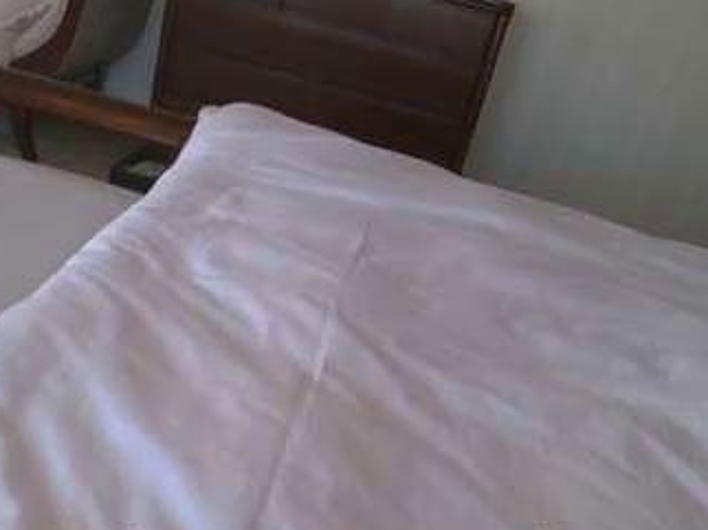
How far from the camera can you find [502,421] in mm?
794

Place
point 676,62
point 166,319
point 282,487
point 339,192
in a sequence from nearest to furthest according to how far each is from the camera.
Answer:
point 282,487 < point 166,319 < point 339,192 < point 676,62

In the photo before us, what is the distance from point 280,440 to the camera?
2.144ft

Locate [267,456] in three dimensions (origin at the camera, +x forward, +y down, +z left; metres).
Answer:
(0.630, 0.142, 0.065)

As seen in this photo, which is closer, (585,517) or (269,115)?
(585,517)

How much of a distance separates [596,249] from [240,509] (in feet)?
3.25

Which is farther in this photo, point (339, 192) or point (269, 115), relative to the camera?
point (269, 115)

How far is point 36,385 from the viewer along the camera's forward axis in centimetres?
65.3

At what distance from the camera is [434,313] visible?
977mm

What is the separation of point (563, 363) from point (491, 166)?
272.2 cm

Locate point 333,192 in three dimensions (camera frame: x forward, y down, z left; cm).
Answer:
(128.5, -10.4, 3.3)

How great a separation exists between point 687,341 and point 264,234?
542 mm

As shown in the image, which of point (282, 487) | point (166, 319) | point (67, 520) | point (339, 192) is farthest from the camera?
point (339, 192)

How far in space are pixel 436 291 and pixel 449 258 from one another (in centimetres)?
12.6

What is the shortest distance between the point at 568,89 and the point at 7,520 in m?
3.25

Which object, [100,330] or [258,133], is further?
[258,133]

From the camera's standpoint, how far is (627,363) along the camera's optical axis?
38.96 inches

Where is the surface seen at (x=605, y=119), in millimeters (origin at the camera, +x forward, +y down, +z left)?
(3508, -554, -966)

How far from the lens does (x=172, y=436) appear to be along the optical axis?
2.070ft

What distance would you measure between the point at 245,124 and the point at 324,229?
0.51m

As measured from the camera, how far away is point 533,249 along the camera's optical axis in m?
1.29

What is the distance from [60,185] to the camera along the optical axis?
153.0 centimetres

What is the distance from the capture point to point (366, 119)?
309.4 cm
